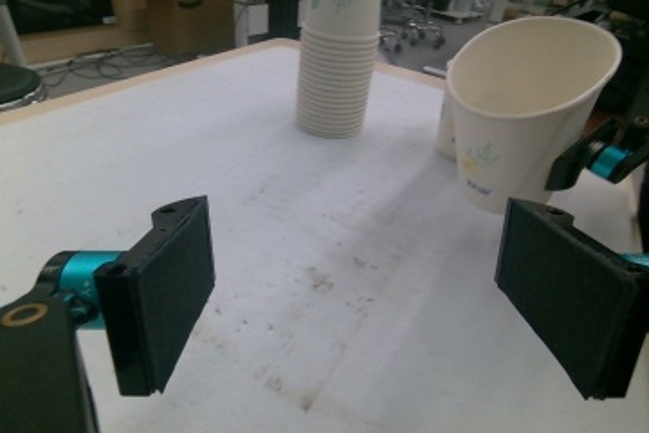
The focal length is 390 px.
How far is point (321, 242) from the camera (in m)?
0.264
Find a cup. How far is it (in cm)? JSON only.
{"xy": [532, 71], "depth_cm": 20.0}
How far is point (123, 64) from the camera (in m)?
2.306
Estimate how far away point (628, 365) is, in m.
0.067
